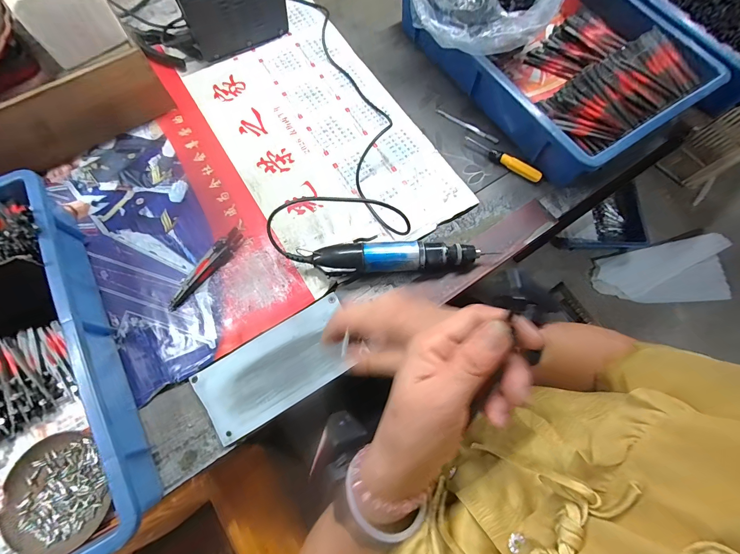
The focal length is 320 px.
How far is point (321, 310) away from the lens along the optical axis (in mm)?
417

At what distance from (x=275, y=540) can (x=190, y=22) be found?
0.883 metres

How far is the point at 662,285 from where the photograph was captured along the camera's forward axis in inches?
46.71

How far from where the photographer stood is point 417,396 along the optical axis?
19.5 centimetres

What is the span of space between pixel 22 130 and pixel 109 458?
0.447 meters

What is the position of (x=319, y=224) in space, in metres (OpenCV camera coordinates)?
(-0.072, -0.076, 0.466)

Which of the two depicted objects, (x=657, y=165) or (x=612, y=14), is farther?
(x=657, y=165)

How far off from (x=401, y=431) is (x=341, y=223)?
324 mm

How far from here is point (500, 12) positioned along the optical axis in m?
0.450

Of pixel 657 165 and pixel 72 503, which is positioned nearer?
pixel 72 503

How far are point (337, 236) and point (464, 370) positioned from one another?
0.313m

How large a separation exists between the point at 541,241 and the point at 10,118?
1.166m

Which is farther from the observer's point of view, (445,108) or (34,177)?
(445,108)

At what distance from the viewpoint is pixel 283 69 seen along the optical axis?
0.554 metres

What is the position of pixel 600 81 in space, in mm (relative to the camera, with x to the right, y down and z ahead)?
(318, -270, 448)

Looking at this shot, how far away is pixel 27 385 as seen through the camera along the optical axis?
37.0 centimetres

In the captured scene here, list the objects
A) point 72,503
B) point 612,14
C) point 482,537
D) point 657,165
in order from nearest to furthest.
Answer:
point 482,537, point 72,503, point 612,14, point 657,165

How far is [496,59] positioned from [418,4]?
0.145 meters

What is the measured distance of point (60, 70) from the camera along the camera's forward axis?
419mm

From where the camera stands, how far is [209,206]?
0.471m

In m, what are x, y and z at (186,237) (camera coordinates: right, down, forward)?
(-0.259, -0.056, 0.458)

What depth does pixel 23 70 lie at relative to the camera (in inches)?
16.30

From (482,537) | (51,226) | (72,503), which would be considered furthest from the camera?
(51,226)
